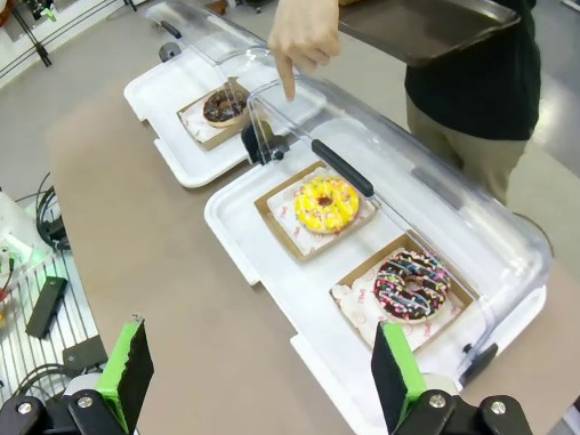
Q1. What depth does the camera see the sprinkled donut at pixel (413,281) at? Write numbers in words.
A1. Forty-seven centimetres.

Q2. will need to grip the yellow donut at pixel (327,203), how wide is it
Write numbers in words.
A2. Nine centimetres.

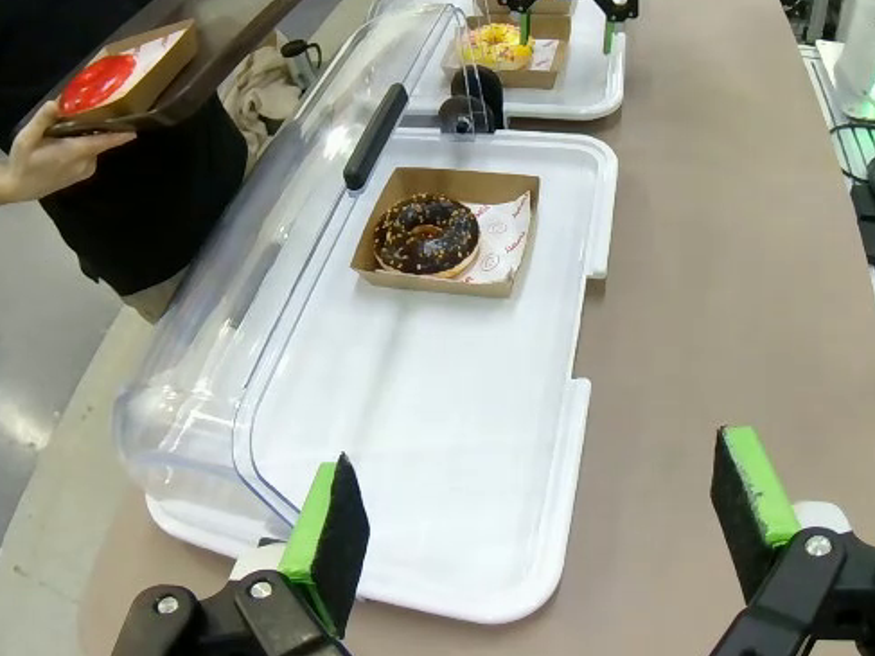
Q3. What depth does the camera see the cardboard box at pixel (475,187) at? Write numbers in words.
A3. Sixty-one centimetres.

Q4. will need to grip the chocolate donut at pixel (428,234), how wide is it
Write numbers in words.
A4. Nine centimetres.

